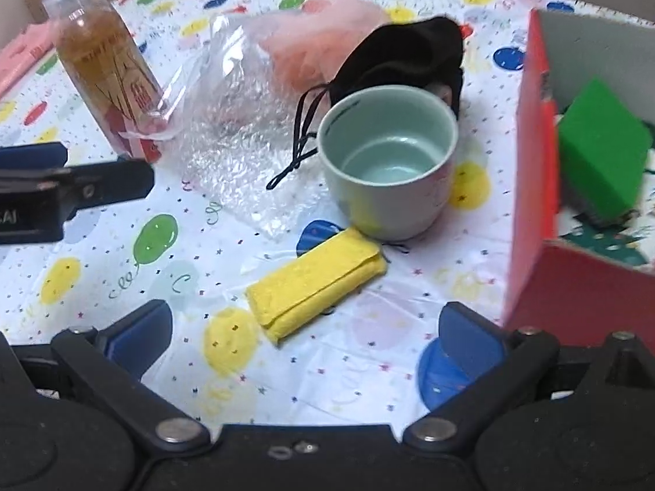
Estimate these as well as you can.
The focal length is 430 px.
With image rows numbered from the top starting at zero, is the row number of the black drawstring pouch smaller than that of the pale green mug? yes
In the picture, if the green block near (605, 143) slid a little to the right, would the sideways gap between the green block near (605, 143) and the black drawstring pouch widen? yes
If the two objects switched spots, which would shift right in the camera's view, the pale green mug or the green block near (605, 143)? the pale green mug
